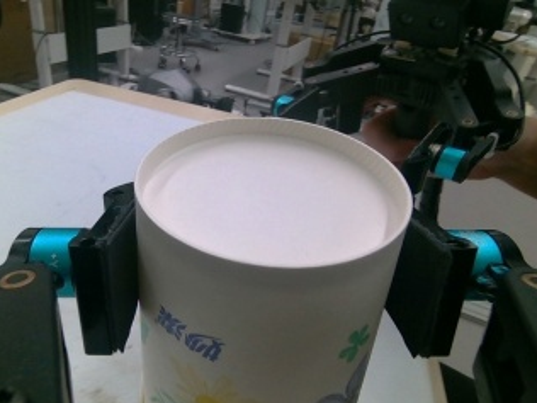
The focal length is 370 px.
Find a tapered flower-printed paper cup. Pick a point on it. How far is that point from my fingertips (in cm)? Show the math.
Where the fingertips would meet: at (252, 228), depth: about 11.4 cm
Tapered flower-printed paper cup: at (274, 208), depth: about 8.0 cm
Forward = object depth - fingertip depth = 8.0 - 11.4 = -3.4 cm
Right of the fingertips: about 0.2 cm
Down from the fingertips: about -0.6 cm
Distance = sqrt(forward^2 + right^2 + down^2) = sqrt((-3.4)^2 + 0.2^2 + (-0.6)^2) = 3.5 cm
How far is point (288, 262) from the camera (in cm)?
6.8
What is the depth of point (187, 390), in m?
0.083
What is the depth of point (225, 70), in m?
3.377
